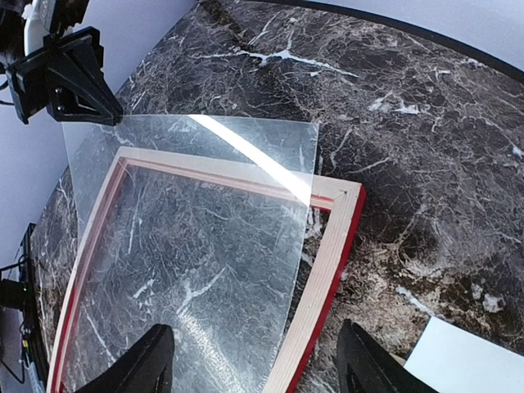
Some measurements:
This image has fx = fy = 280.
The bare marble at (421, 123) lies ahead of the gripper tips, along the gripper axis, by 13.4 cm.
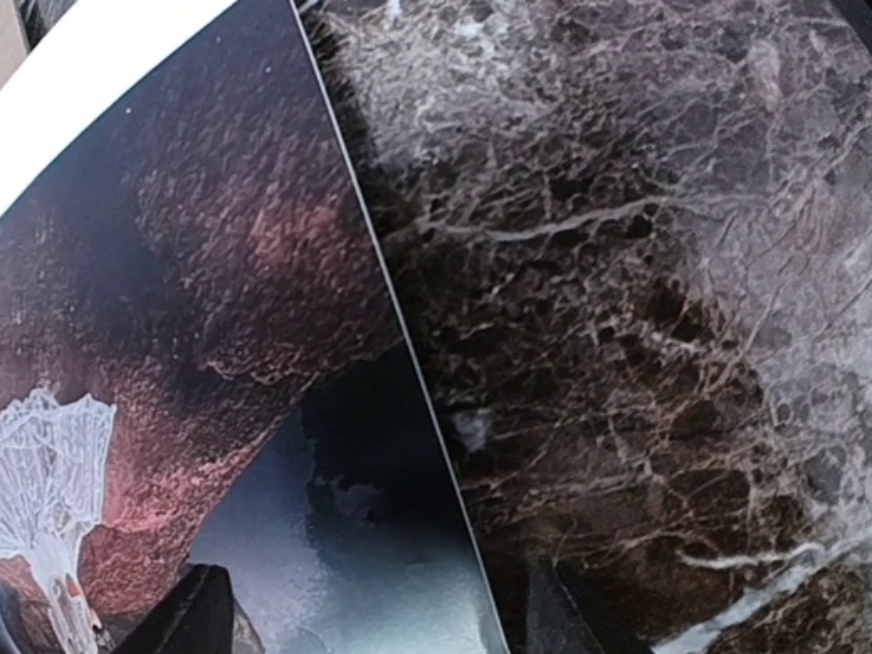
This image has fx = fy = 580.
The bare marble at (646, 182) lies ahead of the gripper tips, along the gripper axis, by 2.7 cm.
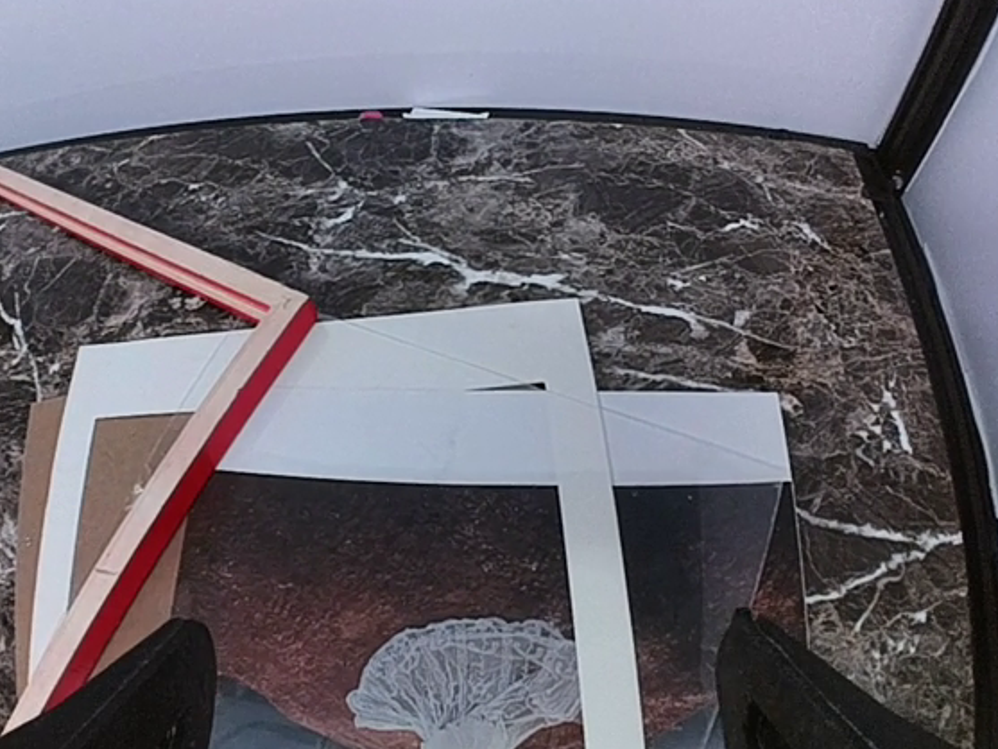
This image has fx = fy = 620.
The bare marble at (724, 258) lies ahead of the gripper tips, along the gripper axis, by 27.2 cm.
